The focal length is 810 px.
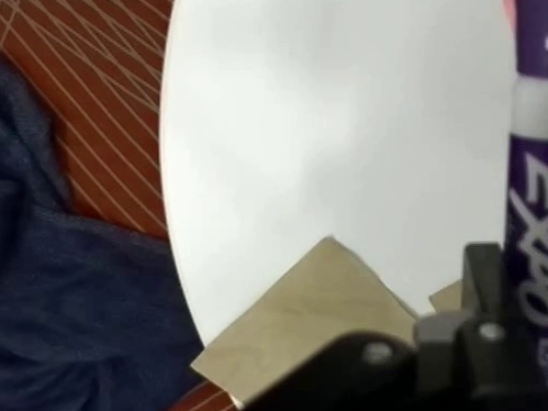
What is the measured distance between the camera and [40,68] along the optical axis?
26.50 inches

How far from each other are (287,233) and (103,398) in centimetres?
39.1

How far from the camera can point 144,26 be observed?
0.66m

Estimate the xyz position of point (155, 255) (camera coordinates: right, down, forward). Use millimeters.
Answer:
(-100, 43, 717)

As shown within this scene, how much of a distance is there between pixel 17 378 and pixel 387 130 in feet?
1.56

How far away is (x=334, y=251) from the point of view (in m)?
0.42

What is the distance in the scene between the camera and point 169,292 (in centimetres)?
72.5

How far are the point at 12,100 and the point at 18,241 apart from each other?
4.54 inches

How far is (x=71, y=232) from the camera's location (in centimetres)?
70.6

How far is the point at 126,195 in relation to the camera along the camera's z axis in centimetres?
70.6

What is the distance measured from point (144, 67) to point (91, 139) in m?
0.07

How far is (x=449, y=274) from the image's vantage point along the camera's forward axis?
41.6 centimetres

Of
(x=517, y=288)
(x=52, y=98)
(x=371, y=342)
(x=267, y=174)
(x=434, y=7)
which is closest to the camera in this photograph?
(x=371, y=342)

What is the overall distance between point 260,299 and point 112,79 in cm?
30.8

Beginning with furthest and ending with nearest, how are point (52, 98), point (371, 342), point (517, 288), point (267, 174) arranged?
point (52, 98) > point (267, 174) > point (517, 288) > point (371, 342)

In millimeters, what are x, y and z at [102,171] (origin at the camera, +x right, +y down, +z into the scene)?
(-140, -28, 699)

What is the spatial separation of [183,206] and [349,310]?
0.10m

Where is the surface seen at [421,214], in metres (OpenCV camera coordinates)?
(0.075, 0.005, 0.407)

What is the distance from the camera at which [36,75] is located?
0.68m

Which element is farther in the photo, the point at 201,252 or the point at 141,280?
the point at 141,280

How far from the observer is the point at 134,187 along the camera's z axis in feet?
2.31

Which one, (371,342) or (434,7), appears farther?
(434,7)

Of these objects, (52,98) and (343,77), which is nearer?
(343,77)
